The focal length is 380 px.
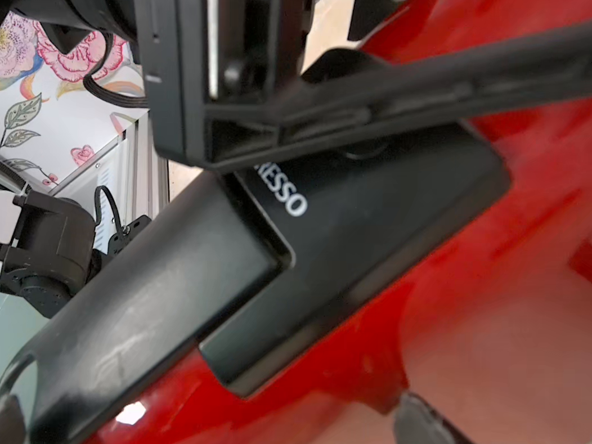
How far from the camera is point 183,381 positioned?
0.278ft

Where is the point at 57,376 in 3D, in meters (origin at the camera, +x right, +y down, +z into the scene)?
(-0.062, 0.038, 0.089)

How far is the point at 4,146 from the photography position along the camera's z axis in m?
0.56

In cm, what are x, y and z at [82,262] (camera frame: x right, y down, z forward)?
(-18.8, 3.4, 30.1)

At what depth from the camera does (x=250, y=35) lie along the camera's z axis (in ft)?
0.21

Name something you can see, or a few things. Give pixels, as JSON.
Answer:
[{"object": "red coffee machine", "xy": [500, 328]}]

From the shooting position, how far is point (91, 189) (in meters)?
0.57

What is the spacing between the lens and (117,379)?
84 millimetres

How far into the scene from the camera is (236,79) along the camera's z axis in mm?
65

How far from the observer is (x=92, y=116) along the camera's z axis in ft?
1.86

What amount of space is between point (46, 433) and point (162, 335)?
41 mm

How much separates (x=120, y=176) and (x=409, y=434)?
1.773ft

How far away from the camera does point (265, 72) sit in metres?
0.07

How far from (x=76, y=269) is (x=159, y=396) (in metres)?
0.26

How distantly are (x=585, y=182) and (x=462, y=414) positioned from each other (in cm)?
7.7
